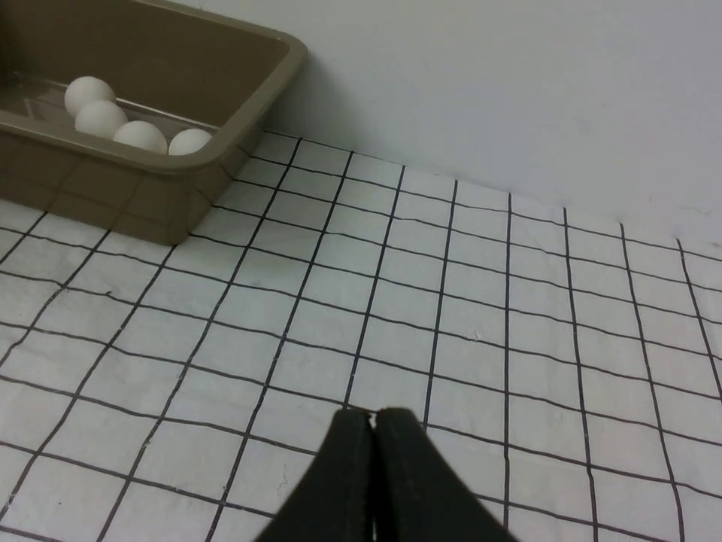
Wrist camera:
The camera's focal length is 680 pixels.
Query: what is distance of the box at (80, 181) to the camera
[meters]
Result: Around 0.444 meters.
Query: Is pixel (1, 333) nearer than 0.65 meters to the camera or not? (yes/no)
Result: Yes
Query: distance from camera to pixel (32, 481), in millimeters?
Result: 331 millimeters, roughly.
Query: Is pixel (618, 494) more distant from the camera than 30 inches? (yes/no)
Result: No
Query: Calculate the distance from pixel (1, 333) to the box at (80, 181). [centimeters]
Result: Just about 11.0 centimeters.
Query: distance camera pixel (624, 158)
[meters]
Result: It's about 0.558 meters away.
